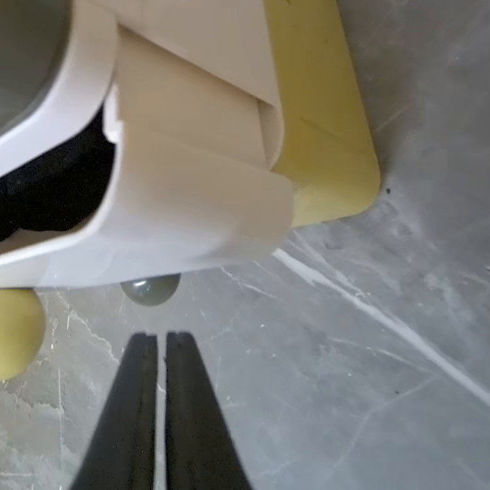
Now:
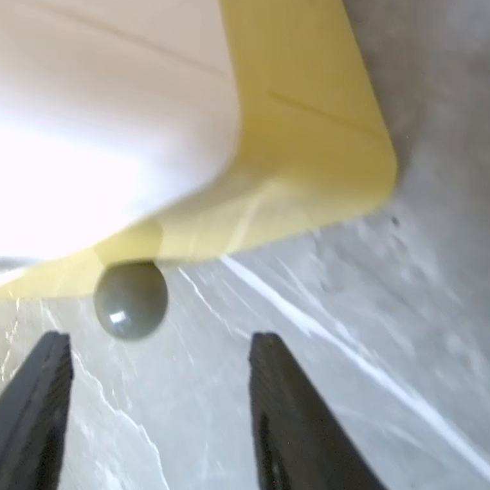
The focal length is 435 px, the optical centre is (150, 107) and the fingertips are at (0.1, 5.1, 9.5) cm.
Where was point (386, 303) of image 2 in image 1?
[379, 254]
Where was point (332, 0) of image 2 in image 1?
[334, 24]
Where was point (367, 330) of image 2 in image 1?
[362, 276]
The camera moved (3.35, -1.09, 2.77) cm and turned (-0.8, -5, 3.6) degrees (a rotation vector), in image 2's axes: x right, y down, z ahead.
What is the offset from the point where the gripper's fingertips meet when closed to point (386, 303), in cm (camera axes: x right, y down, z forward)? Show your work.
Same point in image 1: (379, 254)
Lens distortion: small
Corrected for the turn = (379, 254) rotated by (0.8, 5, -3.6) degrees = (438, 238)
Shift in y = 238 - 303 = -65 px
Pixels from centre = 238 - 107 = 131 px
Depth = (focal length * move down - pixels from centre * move ahead) / shift = (435 * (-1.09) - 131 * 2.77) / (-65) = (-474.15 - 362.87) / (-65) = -837.02 / (-65) = 12.9 cm
Right of the camera: about 7.0 cm
Down from the camera: about 5.4 cm
Offset = (right, down, depth) - fingertips = (7.0, 5.4, 12.9) - (0.1, 5.1, 9.5) = (6.9, 0.3, 3.4) cm
Would closing now pinch that exact spot? no
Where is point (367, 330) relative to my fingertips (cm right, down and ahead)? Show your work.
Same point in image 1: (362, 276)
Lens distortion: small
Corrected for the turn = (362, 276) rotated by (0.8, 5, -3.6) degrees = (421, 262)
Shift in y = 262 - 330 = -68 px
Pixels from centre = 262 - 107 = 155 px
Depth = (focal length * move down - pixels from centre * move ahead) / shift = (435 * (-1.09) - 155 * 2.77) / (-68) = (-474.15 - 429.35) / (-68) = -903.5 / (-68) = 13.3 cm
Right of the camera: about 6.6 cm
Down from the camera: about 6.4 cm
Offset = (right, down, depth) - fingertips = (6.6, 6.4, 13.3) - (0.1, 5.1, 9.5) = (6.5, 1.3, 3.8) cm
Would closing now pinch that exact spot? no
